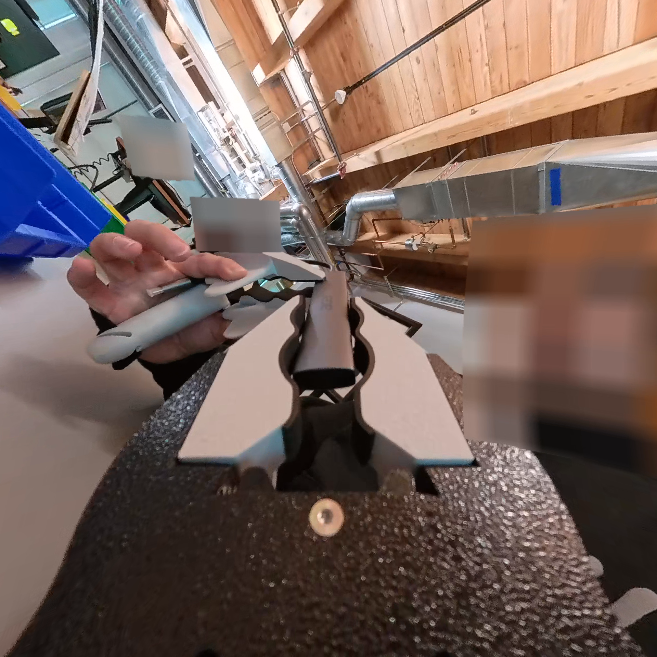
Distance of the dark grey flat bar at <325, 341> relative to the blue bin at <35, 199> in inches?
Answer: It's about 10.1 inches.
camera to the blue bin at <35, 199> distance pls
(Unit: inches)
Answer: 8.0 inches or so.
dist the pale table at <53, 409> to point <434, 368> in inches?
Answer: roughly 9.3 inches
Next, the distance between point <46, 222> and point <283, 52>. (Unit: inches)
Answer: Straight line: 145.0 inches.
